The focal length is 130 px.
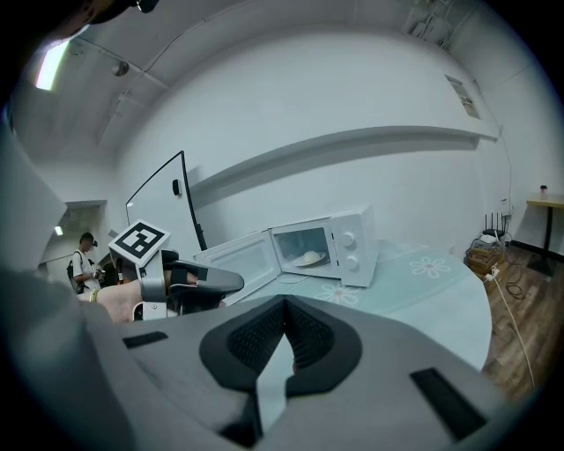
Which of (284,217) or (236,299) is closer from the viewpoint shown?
(236,299)

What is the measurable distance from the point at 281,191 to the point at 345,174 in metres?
0.48

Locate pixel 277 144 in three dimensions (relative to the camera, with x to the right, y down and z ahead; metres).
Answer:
(-0.044, -0.531, 0.785)

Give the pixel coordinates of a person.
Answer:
(85, 265)

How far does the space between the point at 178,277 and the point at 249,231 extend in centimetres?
93.2

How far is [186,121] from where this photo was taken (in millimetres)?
889

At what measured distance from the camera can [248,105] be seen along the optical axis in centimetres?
77.9

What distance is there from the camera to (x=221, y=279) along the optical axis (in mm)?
172

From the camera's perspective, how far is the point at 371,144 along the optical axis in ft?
2.63

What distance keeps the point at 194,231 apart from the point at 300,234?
722 mm

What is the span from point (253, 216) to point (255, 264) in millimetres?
509

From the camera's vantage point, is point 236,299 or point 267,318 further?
point 236,299

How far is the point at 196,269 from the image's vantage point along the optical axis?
6.07 inches

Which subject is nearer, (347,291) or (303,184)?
(347,291)

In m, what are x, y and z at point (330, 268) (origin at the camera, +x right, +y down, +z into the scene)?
(0.191, 0.173, 0.523)

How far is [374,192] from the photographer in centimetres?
84.3

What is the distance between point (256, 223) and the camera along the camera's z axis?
1034 millimetres

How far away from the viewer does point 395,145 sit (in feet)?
2.49
